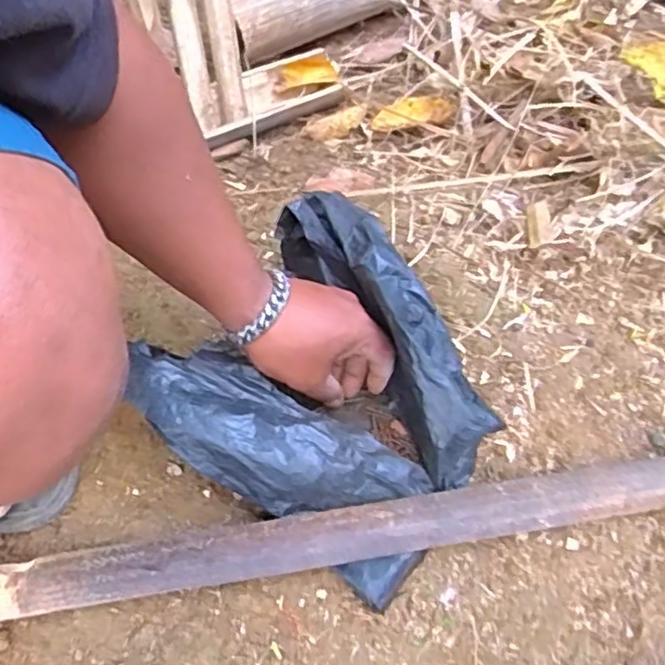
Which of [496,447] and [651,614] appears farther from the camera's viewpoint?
[496,447]

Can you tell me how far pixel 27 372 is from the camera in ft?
0.605

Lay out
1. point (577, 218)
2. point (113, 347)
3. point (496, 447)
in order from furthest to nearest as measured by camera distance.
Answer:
point (577, 218) → point (496, 447) → point (113, 347)

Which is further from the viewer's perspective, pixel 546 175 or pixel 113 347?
pixel 546 175

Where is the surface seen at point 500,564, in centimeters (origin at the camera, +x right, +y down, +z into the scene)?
(11.9, 16.4, 45.5)

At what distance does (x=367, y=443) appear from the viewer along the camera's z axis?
1.487 ft

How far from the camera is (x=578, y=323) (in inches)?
22.44

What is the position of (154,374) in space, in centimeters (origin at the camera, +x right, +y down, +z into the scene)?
(-12.4, 2.9, 44.9)

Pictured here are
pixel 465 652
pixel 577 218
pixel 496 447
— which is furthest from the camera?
pixel 577 218

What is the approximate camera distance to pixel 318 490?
44.9 cm

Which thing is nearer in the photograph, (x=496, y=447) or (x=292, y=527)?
(x=292, y=527)

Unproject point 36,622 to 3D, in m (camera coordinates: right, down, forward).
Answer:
(-0.201, 0.198, 0.437)

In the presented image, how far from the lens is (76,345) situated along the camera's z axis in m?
0.201

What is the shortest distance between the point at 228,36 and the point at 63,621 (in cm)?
58.7

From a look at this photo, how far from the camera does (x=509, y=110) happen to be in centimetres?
71.4

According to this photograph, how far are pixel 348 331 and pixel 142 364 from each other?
5.82 inches

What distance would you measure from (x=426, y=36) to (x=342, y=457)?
1.978 ft

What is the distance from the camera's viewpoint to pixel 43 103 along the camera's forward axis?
25.2 cm

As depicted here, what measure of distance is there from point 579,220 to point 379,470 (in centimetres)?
34.4

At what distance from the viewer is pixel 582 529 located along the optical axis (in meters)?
0.468

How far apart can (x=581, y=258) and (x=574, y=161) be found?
123mm

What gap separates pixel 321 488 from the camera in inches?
17.62

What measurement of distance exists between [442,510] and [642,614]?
0.489 feet
